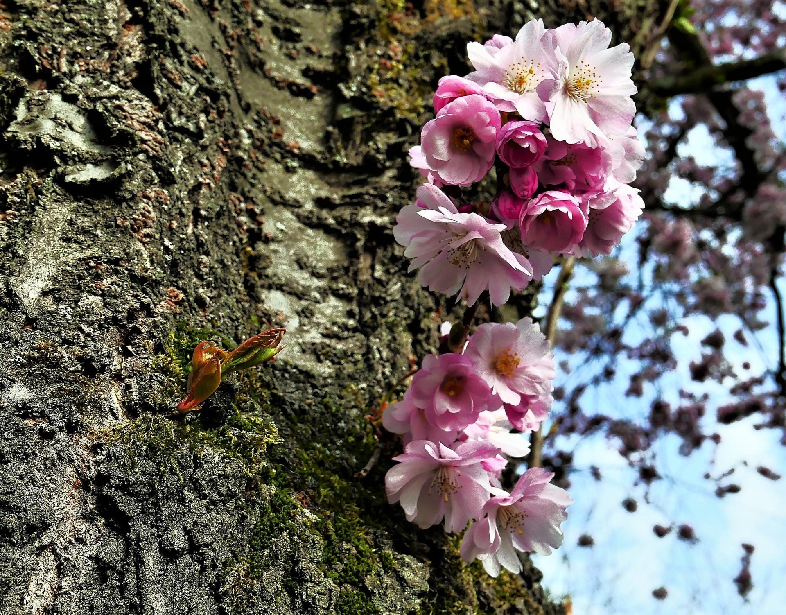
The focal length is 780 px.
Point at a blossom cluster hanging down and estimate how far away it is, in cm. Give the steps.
Pixel: (501, 252)
Opposite edges: (461, 555), (552, 31)
Size in pixels = √((552 - 461)² + (555 - 31)²) = 532 px
Physical size ≈ 15.8 cm
Distance from the camera = focal length × physical size / size in pixels = 780 × 15.8 / 532 = 23.2 cm
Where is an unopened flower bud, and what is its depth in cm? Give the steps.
Pixel: (255, 351)
Opposite edges: (222, 369), (286, 329)
Size in pixels = √((286 - 222)² + (369 - 329)²) = 75 px
Physical size ≈ 2.2 cm
Distance from the camera = focal length × physical size / size in pixels = 780 × 2.2 / 75 = 22.9 cm
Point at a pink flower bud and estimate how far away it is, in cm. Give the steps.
Pixel: (552, 222)
Opposite edges: (521, 229), (586, 214)
Size in pixels = √((586 - 521)² + (229 - 214)²) = 67 px
Physical size ≈ 1.9 cm
Distance from the camera = focal length × physical size / size in pixels = 780 × 1.9 / 67 = 22.1 cm
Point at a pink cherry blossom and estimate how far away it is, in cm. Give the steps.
Pixel: (457, 249)
Opposite edges: (401, 210), (519, 288)
Size in pixels = √((519 - 401)² + (288 - 210)²) = 141 px
Physical size ≈ 4.2 cm
Distance from the camera = focal length × physical size / size in pixels = 780 × 4.2 / 141 = 23.2 cm
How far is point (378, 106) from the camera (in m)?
0.34
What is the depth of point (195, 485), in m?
0.22
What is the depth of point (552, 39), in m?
0.22
